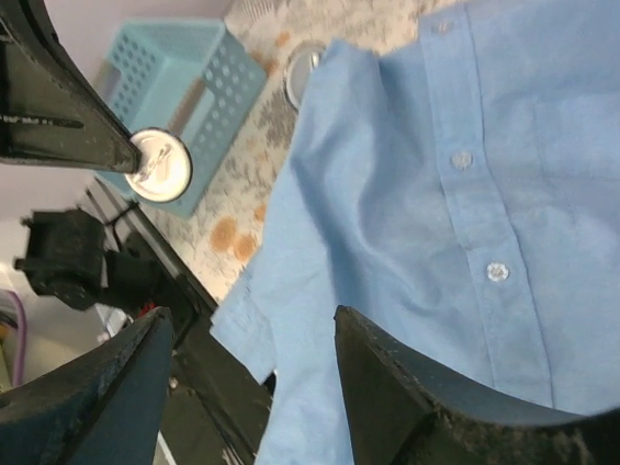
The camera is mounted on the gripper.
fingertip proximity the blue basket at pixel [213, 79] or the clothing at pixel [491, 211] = The clothing.
